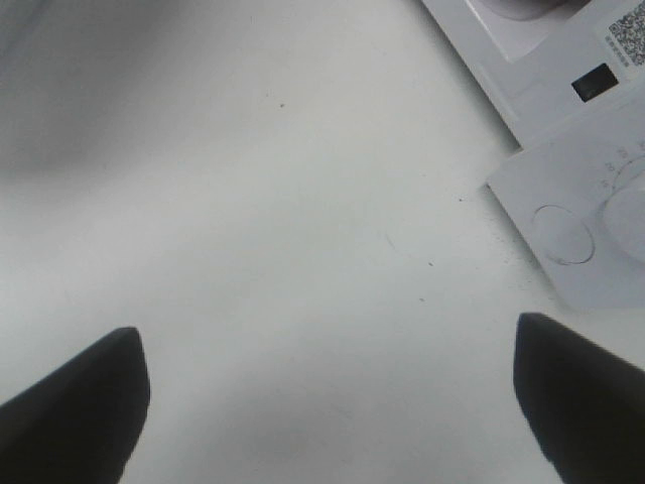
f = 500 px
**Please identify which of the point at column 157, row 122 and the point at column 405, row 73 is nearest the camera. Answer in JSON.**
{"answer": "point at column 157, row 122"}

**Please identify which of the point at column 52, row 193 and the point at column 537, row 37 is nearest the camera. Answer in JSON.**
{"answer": "point at column 52, row 193"}

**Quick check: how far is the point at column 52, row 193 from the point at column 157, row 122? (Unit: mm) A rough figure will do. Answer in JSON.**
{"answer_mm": 58}

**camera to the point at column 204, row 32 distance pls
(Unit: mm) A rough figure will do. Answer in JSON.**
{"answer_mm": 276}

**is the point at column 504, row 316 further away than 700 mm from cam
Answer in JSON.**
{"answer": false}

